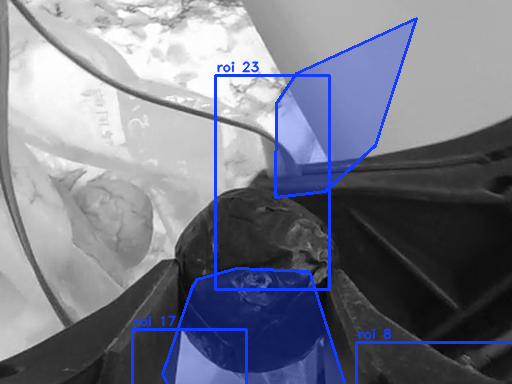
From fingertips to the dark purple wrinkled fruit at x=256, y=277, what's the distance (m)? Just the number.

0.020

